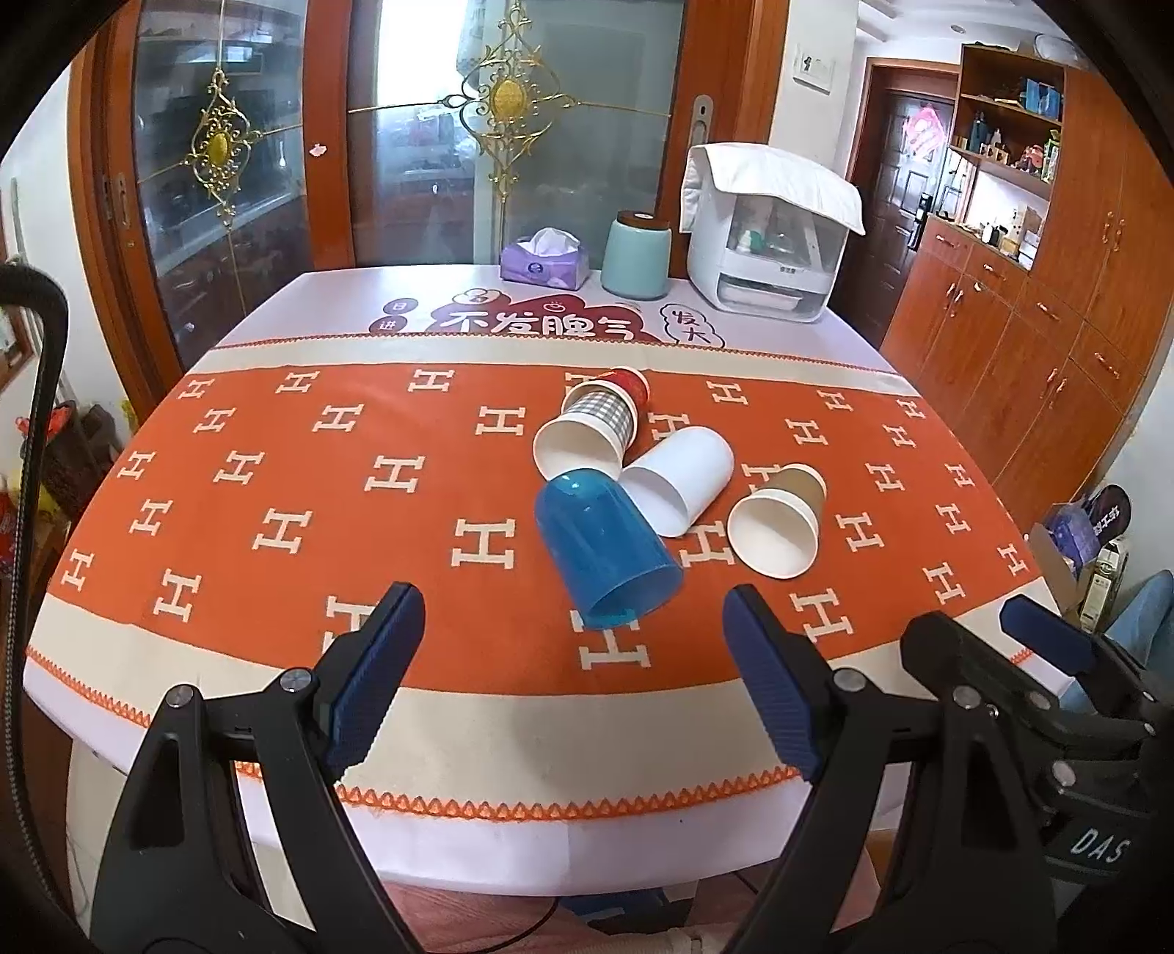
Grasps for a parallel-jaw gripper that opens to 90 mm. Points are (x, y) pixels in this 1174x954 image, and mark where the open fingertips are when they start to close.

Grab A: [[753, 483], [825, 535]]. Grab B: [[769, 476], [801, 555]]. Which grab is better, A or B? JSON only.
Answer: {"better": "A", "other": "slips"}

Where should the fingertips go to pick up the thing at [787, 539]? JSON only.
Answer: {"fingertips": [[750, 484], [825, 533]]}

